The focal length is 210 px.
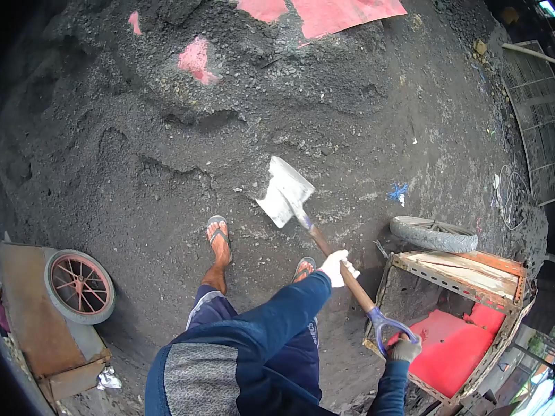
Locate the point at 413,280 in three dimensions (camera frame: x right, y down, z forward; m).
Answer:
(0.664, 0.360, 0.859)

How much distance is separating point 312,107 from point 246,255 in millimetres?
819

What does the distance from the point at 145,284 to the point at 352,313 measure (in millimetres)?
1354

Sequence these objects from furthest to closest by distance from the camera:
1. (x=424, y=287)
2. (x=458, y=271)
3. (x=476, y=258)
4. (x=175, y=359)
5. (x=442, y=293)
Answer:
(x=442, y=293) → (x=424, y=287) → (x=476, y=258) → (x=458, y=271) → (x=175, y=359)

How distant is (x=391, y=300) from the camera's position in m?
0.797

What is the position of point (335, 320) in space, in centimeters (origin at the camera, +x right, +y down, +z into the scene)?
(36.4, 74.2, 122.1)

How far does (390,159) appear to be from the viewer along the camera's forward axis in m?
1.157

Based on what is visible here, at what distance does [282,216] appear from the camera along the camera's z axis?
3.028 ft

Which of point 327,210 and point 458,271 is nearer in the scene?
point 458,271

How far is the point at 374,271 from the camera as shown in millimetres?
1193

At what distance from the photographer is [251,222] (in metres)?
1.068

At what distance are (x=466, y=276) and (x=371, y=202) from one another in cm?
72.2

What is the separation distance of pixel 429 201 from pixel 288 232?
101.0 centimetres

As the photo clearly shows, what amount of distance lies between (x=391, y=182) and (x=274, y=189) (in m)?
0.727

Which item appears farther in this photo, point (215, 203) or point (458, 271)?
point (215, 203)

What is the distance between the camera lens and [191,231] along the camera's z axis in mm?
1034

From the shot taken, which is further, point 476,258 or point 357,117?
point 357,117

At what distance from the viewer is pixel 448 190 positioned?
1.207 m

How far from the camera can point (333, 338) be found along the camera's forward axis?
48.81 inches

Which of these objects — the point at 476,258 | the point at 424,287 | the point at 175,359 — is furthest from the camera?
the point at 424,287

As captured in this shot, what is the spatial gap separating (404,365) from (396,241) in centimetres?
98.1

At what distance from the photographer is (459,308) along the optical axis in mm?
924

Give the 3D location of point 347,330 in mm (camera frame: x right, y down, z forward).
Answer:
(464, 845, 1236)
